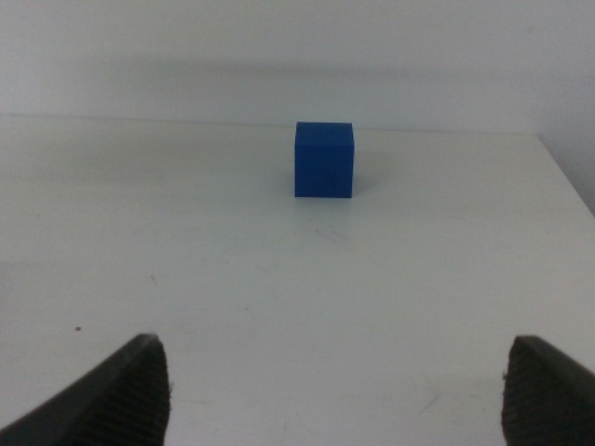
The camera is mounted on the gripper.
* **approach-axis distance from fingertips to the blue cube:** 363 mm
